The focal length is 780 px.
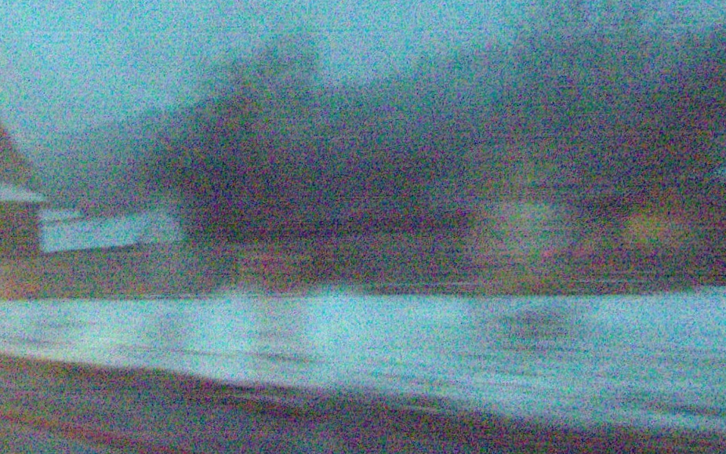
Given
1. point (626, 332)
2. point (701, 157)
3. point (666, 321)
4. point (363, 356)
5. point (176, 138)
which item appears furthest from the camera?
point (701, 157)

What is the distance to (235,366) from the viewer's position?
26.1 feet

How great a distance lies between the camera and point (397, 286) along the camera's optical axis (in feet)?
57.4

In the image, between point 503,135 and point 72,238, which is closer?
point 503,135

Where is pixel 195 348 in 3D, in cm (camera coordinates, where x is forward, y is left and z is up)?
(908, 198, -141)

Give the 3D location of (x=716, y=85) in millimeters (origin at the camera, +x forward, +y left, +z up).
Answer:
(34790, -13866, 5481)

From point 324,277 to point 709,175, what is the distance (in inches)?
800

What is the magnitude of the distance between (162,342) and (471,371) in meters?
4.21

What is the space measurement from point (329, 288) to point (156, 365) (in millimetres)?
10271

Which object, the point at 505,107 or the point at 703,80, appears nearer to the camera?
the point at 505,107

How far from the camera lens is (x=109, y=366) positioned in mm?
8396

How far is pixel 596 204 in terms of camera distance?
53.1 m

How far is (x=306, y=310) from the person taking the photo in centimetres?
1416

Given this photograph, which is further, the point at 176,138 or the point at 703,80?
the point at 703,80

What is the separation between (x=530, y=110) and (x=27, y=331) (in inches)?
318

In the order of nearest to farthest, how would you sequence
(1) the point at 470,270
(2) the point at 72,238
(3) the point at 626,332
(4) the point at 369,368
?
(4) the point at 369,368, (3) the point at 626,332, (1) the point at 470,270, (2) the point at 72,238

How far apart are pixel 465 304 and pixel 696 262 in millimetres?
6392

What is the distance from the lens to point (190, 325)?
11.4 m

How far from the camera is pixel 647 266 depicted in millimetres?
14975

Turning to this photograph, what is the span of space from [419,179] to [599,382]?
50.3 ft

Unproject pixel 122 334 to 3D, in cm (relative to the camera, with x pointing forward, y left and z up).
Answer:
(1077, 342, -149)

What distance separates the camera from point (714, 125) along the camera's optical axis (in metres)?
32.3

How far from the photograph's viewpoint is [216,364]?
8.11 m
